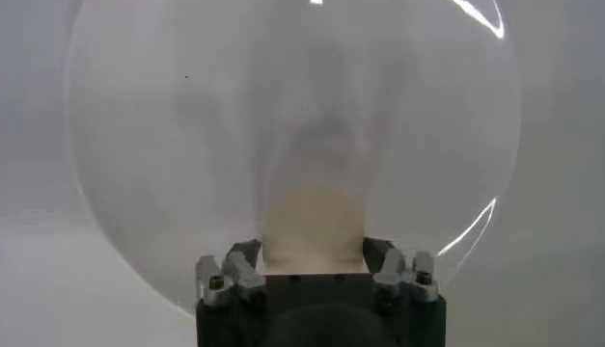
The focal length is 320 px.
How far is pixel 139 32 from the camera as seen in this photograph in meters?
0.21

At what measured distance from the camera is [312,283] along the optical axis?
0.523 feet

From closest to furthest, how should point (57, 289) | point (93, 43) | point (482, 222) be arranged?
point (93, 43)
point (57, 289)
point (482, 222)

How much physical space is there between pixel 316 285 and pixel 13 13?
0.26m

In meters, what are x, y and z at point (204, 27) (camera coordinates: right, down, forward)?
(-0.069, -0.102, 0.223)

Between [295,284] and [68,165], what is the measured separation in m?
0.18

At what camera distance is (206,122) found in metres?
0.23

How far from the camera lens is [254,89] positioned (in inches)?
9.22

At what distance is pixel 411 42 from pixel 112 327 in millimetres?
312

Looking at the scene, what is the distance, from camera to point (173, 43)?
220 mm

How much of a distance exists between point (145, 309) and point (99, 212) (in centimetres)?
8.3

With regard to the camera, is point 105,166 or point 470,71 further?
point 470,71

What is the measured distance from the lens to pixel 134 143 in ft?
0.71

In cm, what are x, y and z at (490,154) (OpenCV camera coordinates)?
(15.5, -1.5, 26.0)

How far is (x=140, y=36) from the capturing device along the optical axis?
213 millimetres

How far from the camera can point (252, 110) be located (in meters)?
0.23

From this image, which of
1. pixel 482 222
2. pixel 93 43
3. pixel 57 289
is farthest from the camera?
pixel 482 222

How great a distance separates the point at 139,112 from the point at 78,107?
35 millimetres

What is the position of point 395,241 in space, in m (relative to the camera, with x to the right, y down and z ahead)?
(0.076, 0.056, 0.259)

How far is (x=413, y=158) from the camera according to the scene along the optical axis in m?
0.26

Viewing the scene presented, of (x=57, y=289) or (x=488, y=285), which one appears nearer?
(x=57, y=289)

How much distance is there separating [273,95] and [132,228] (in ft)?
0.45
